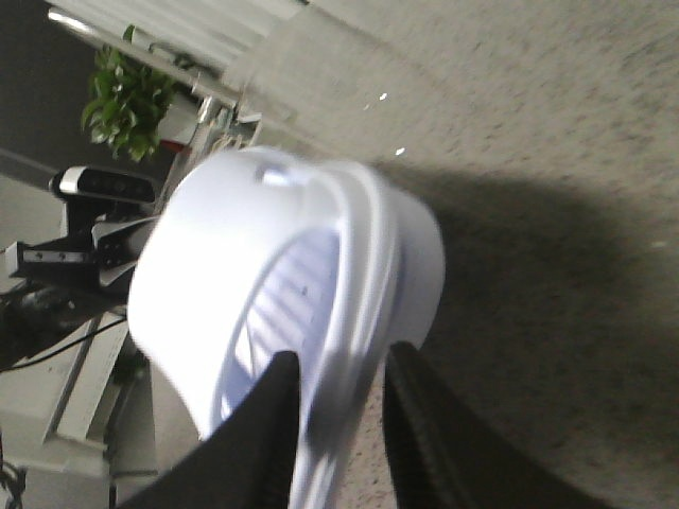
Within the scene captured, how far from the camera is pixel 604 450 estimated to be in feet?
0.53

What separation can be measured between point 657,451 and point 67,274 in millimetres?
374

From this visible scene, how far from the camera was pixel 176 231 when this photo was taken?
0.20 m

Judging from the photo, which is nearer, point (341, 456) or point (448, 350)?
point (341, 456)

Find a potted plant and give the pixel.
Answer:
(127, 101)

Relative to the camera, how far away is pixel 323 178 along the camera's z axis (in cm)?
16.7

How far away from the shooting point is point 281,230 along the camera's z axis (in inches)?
6.44

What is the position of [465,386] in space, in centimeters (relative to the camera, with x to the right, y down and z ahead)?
(5.1, 6.0, 22.1)

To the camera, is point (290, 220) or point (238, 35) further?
point (238, 35)

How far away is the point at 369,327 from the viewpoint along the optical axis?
4.93 inches

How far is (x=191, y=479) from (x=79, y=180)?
403 mm

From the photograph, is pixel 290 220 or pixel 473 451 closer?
pixel 473 451

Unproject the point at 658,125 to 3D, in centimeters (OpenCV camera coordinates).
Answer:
(11.1, -4.2, 18.5)

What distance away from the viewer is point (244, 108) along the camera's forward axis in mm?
993

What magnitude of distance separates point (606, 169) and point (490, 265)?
6.2 cm

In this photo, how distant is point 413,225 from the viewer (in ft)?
0.57

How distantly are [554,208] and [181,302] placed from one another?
0.492 feet

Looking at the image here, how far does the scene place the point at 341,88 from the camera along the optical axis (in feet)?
1.70
